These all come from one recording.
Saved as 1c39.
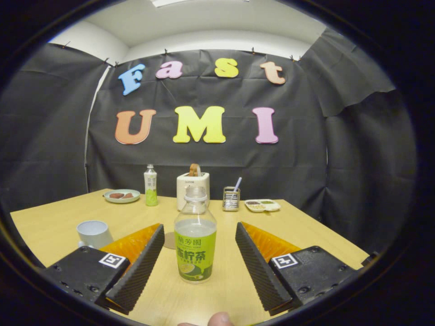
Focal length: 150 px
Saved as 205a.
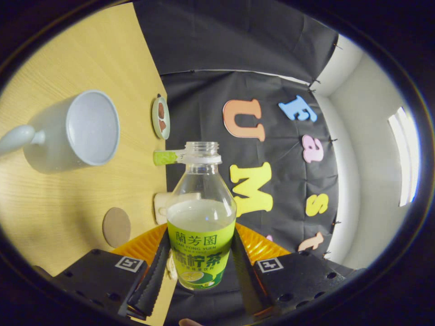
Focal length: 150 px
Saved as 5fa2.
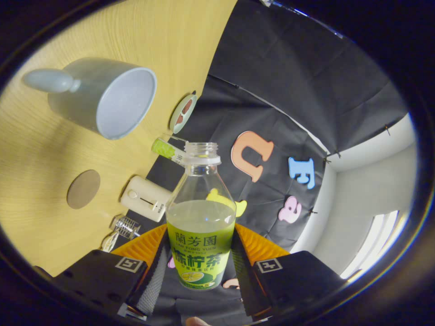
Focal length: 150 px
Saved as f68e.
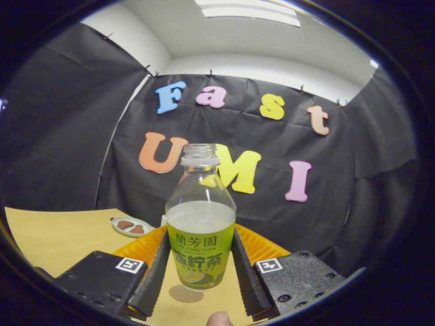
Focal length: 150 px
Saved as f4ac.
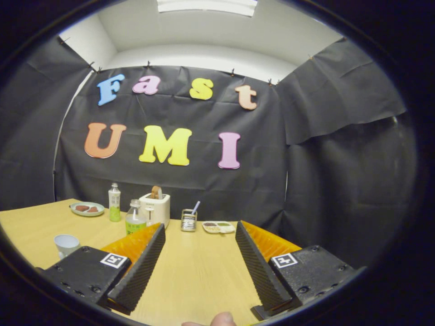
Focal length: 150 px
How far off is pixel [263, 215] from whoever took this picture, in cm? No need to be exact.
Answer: ~86cm.
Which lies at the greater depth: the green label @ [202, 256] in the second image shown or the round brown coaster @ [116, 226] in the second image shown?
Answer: The round brown coaster.
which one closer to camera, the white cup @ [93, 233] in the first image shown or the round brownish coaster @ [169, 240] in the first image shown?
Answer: The white cup.
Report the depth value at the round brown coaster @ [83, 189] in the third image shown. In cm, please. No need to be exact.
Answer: ~19cm.
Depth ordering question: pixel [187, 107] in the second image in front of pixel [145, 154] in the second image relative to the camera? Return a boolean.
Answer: False
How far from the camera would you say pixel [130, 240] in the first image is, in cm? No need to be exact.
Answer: ~9cm.
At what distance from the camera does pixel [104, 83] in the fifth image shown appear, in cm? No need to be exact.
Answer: ~77cm.
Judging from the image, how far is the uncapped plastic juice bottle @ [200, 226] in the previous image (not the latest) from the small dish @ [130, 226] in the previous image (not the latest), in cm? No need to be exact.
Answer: ~63cm.
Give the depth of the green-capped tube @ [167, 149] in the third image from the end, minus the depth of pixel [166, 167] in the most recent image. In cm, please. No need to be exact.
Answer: -35cm.
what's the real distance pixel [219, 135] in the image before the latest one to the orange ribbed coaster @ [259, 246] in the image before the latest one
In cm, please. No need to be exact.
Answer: ~82cm.
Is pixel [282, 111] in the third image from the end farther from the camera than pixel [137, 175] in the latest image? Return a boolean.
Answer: True
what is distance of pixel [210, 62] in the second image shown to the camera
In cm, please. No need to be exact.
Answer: ~75cm.
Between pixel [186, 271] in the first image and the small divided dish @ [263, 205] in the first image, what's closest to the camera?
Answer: Pixel [186, 271] in the first image.
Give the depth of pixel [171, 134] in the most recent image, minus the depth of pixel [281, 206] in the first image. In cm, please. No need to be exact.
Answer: 26cm.
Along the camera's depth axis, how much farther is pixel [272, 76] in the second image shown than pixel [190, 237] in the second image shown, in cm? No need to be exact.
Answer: ~83cm.
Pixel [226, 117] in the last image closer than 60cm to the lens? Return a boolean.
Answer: False
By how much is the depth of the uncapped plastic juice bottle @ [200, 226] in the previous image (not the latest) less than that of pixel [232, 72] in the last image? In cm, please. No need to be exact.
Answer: 90cm.
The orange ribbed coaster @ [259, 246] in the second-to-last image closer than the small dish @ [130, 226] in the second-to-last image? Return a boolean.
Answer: True
